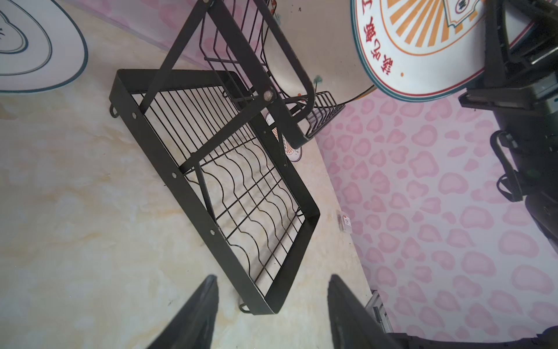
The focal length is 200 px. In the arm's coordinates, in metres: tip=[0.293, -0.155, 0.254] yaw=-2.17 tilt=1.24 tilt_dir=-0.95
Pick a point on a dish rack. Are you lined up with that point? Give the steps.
Dish rack: pixel (190, 114)
Going straight down, the gripper lands at: (126, 312)
Gap right in the image ≈ -0.006 m (as if seen from straight overhead; perspective puts the point's pixel right of the landing spot)
Gap up in the image ≈ 0.322 m
Image right, in the arm's axes = (cos(yaw), sin(yaw)) = (cos(-2.17), sin(-2.17)) = (-0.564, -0.826)
Image up, in the arm's axes = (-sin(yaw), cos(yaw)) = (0.826, -0.564)
Move = gap right * image right + gap up * image up = -0.006 * (-0.564, -0.826) + 0.322 * (0.826, -0.564) = (0.269, -0.177) m
New position = tip + move = (0.293, -0.155) + (0.269, -0.177) = (0.562, -0.332) m
Length of the move = sqrt(0.269^2 + (-0.177)^2) = 0.322 m
Lined up (within 0.02 m)? 0.322 >= 0.02, so no
